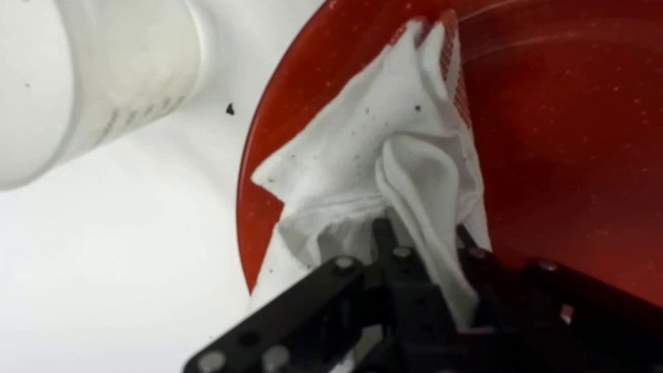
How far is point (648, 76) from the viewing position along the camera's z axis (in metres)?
0.144

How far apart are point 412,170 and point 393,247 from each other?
0.027m

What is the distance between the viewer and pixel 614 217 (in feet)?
0.544

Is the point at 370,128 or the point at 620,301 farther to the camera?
the point at 370,128

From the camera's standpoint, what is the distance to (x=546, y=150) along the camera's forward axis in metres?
0.162

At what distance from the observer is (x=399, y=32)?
0.471 ft

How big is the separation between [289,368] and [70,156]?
0.306 ft

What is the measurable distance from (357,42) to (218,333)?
0.607 feet

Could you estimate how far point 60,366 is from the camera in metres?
0.279

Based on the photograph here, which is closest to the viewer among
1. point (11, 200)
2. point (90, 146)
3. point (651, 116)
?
point (90, 146)

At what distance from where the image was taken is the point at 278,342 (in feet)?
0.289

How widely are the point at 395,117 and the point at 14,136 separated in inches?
5.20

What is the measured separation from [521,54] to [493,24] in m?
0.017

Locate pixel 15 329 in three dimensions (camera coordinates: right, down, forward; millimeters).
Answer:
(-212, 96, 274)

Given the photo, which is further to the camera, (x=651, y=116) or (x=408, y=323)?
(x=651, y=116)

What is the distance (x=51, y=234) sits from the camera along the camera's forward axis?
239 mm

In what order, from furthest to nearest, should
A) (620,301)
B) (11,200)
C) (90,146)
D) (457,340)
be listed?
(11,200) → (90,146) → (620,301) → (457,340)

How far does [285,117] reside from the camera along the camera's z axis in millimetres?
160

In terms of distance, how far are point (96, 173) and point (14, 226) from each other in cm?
7.4

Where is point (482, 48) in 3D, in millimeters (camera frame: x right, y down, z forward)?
(56, -51, 150)

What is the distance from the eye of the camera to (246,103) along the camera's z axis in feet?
0.617

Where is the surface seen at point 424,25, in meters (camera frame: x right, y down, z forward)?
(0.033, -0.056, 0.141)

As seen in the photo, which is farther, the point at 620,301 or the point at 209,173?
the point at 209,173
